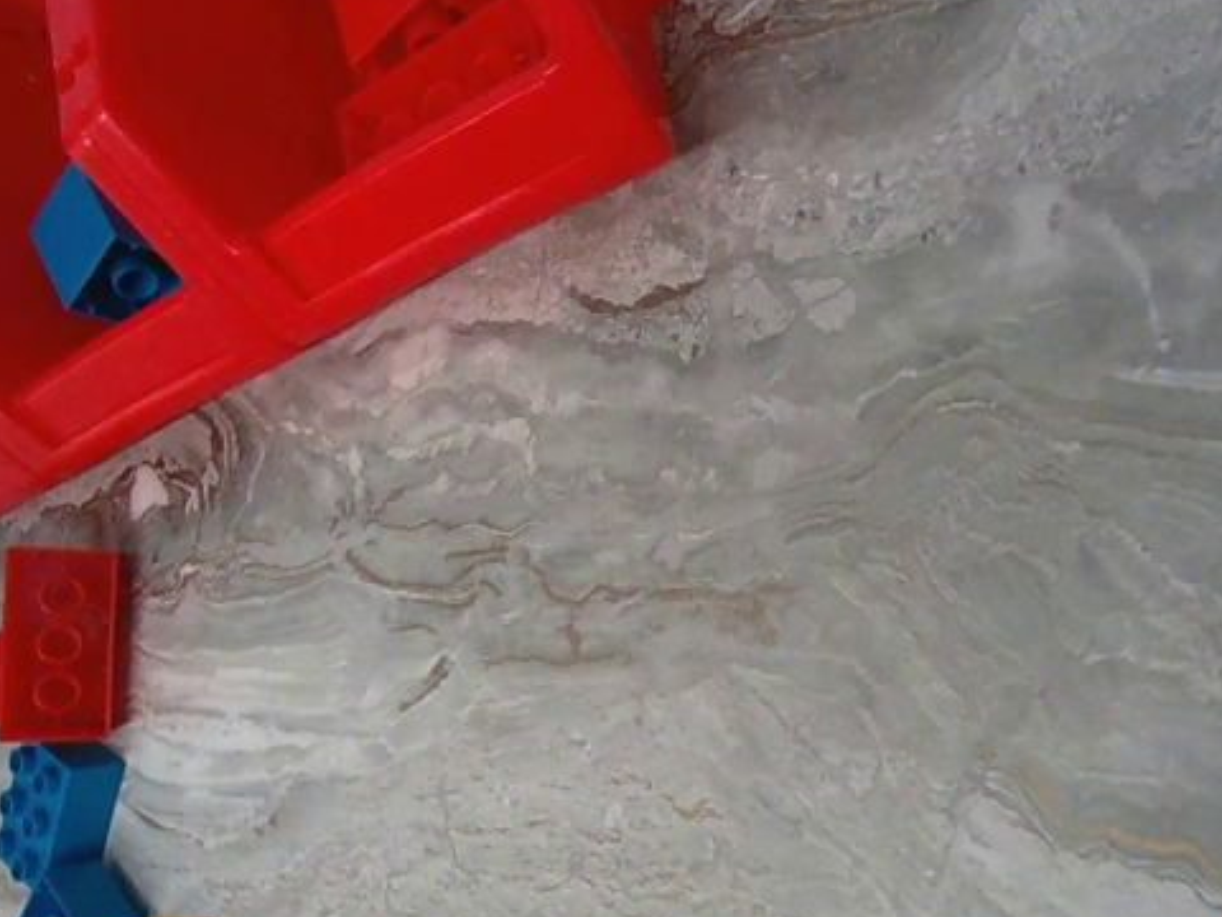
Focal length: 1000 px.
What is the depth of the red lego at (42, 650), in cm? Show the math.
True span ≈ 6.4 cm
Endpoints: (42, 548), (42, 742)
Span in pixels = 742 - 548 = 194 px
Depth = focal length · true span / span in pixels = 1000 · 6.4 / 194 = 33.0 cm
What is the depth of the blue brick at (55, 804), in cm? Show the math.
True span ≈ 4.7 cm
Endpoints: (37, 880), (71, 744)
Span in pixels = √((71 - 37)² + (880 - 744)²) = 140 px
Depth = focal length · true span / span in pixels = 1000 · 4.7 / 140 = 33.6 cm
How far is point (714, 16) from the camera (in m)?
0.237
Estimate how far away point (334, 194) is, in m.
0.229
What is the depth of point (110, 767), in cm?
33.8
